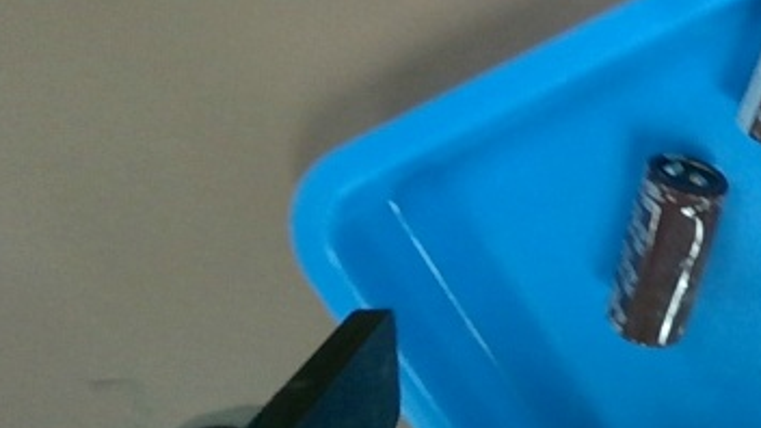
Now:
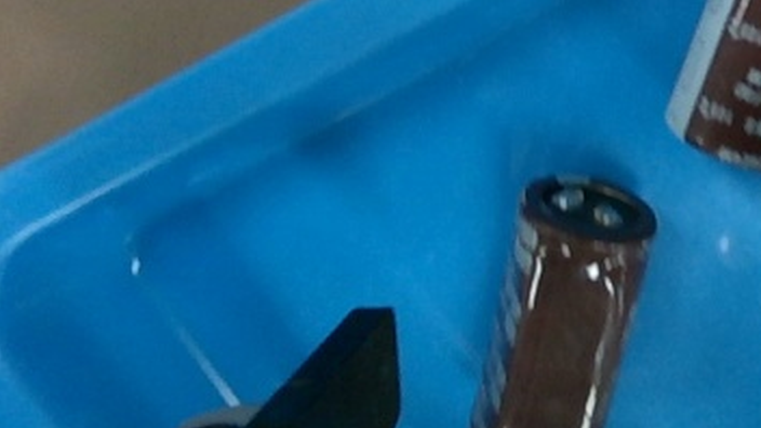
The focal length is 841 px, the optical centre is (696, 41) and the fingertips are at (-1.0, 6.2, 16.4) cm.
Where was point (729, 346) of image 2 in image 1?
out of view
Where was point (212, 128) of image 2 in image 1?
[451, 130]
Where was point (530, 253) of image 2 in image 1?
[654, 201]
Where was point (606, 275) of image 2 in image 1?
[697, 215]
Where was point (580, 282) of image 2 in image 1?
[682, 218]
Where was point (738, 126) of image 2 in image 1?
out of view
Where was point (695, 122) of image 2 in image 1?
[755, 125]
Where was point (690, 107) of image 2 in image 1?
[752, 115]
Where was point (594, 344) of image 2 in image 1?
[687, 257]
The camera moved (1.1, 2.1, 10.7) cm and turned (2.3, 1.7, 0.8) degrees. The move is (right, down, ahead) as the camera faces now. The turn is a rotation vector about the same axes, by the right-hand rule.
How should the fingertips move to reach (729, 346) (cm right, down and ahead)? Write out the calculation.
Same point in image 1: out of view, so can't triangulate
Depth by eye ≈ 19.9 cm
Right of the camera = (x − centre x) × depth / focal length = (729 − 696) × 19.9 / 841 = 0.8 cm
Down from the camera = (y − centre y) × depth / focal length = (346 − 41) × 19.9 / 841 = 7.2 cm
From the fingertips = (right, down, depth) − fingertips = (0.8, 7.2, 19.9) − (-1.0, 6.2, 16.4) = (1.8, 1.0, 3.5) cm
Between the fingers? no
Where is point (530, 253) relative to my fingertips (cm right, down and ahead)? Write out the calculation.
Same point in image 1: (654, 201)
Lens distortion: small
With the camera's turn undone = (654, 201) rotated by (-2.3, -1.7, -0.8) degrees = (631, 237)
Disparity in x = 631 − 530 = 101 px
Pixels from centre = 631 − 696 = -65 px
Depth = (focal length × move right − pixels from centre × move ahead) / disparity = (841 × 1.1 − (-65) × 10.7) / 101 = (925.1 − (-695.5)) / 101 = 1620.6 / 101 = 16.0 cm
Right of the camera = (x − centre x) × depth / focal length = (530 − 696) × 16.0 / 841 = -3.2 cm
Down from the camera = (y − centre y) × depth / focal length = (253 − 41) × 16.0 / 841 = 4.0 cm
From the fingertips = (right, down, depth) − fingertips = (-3.2, 4.0, 16.0) − (-1.0, 6.2, 16.4) = (-2.2, -2.2, -0.4) cm
Between the fingers? no
